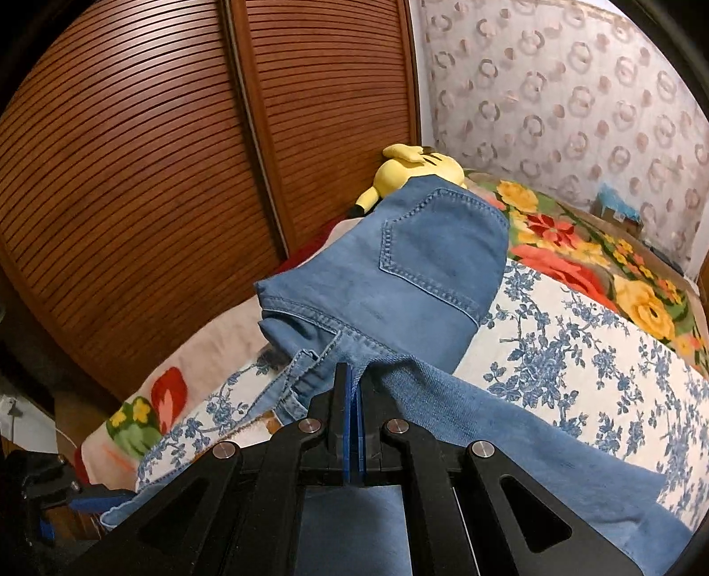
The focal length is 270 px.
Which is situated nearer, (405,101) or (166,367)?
(166,367)

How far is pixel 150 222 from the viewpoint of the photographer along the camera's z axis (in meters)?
0.438

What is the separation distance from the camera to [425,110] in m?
1.643

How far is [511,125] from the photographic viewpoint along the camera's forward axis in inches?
52.62

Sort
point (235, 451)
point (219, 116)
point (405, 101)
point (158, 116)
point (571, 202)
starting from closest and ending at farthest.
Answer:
point (235, 451), point (158, 116), point (219, 116), point (405, 101), point (571, 202)

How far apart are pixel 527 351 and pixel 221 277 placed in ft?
2.102

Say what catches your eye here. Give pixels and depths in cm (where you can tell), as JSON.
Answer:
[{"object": "yellow plush toy", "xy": [412, 170]}, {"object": "slatted wooden door", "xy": [176, 155], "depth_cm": 42.7}, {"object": "pants", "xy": [421, 275], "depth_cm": 22.7}, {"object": "bed", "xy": [577, 355], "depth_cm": 19.0}]

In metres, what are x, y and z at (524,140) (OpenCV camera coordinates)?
(1.069, -0.946, 1.335)

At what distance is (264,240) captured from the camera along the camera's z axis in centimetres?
68.8

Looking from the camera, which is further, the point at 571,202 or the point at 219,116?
the point at 571,202

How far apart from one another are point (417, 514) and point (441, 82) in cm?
210.3

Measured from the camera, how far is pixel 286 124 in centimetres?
57.9

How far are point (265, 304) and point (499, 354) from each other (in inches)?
7.53

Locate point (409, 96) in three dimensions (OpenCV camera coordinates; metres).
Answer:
(0.205, -0.725, 0.856)

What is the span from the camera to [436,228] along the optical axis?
0.819 feet

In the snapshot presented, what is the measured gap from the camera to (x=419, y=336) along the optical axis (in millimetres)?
193

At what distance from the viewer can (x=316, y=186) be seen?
73.6 cm

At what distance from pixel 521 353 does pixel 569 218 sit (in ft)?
3.344
